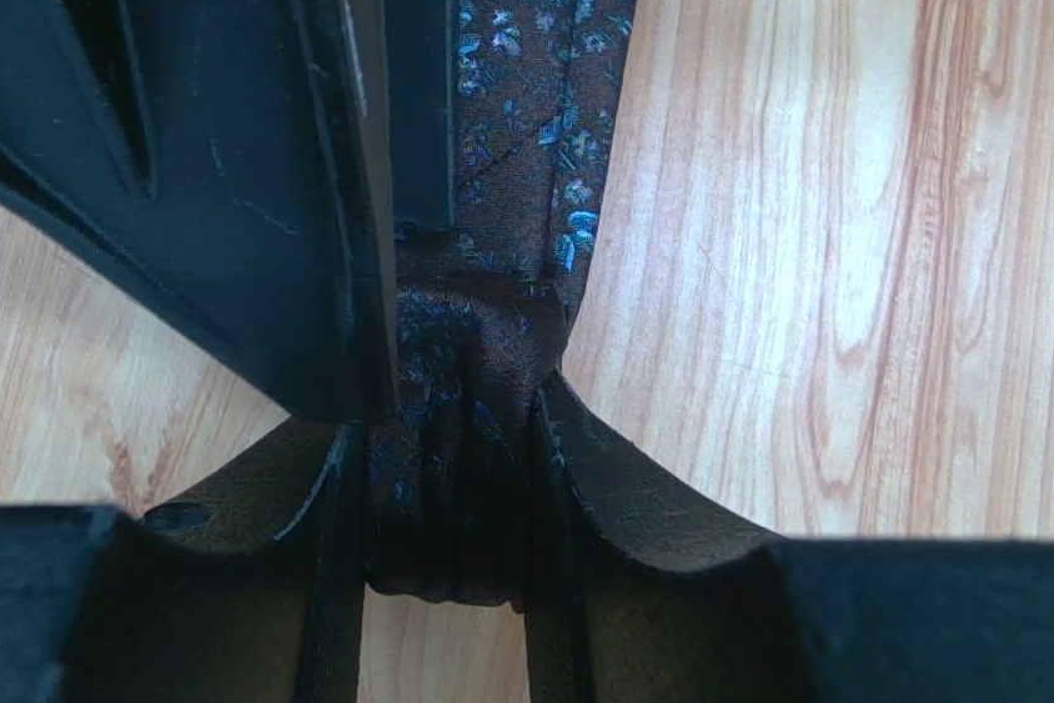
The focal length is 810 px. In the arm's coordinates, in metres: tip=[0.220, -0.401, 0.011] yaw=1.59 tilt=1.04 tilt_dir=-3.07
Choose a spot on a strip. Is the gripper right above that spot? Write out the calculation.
Strip: pixel (546, 33)
Going straight down, the gripper lands at: (450, 367)
Error right in the picture ≈ 0.017 m
Error up in the picture ≈ 0.062 m
Picture right, in the arm's axes = (cos(yaw), sin(yaw)) = (cos(1.59), sin(1.59)) = (-0.019, 1.000)
Picture up, in the arm's axes = (-sin(yaw), cos(yaw)) = (-1.000, -0.019)
Move = error right × picture right + error up × picture up = 0.017 × (-0.019, 1.000) + 0.062 × (-1.000, -0.019) = (-0.062, 0.016) m
Goal = tip + move = (0.220, -0.401) + (-0.062, 0.016) = (0.158, -0.385) m
Length of the move = √((-0.062)² + 0.016²) = 0.064 m
Lined up (within 0.02 m)? 0.064 ≥ 0.02, so no
